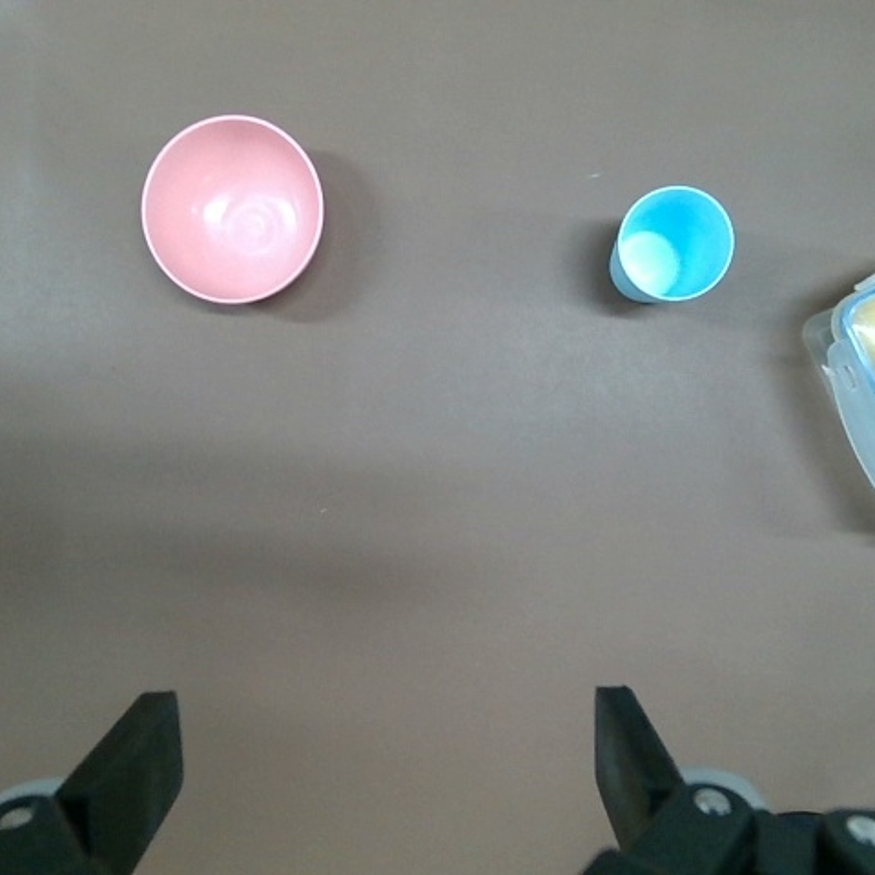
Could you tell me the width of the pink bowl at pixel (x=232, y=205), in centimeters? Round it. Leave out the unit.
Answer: 13
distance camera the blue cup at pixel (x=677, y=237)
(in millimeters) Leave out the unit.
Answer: 531
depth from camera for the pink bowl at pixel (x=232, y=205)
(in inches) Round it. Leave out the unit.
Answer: 22
